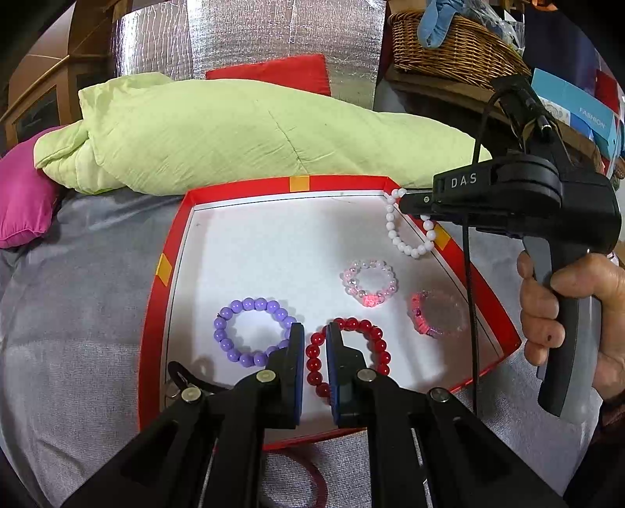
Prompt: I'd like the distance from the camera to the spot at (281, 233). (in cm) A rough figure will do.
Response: 24cm

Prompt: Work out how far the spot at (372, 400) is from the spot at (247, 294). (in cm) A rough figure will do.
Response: 14cm

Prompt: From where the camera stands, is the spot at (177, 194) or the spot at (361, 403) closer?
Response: the spot at (361, 403)

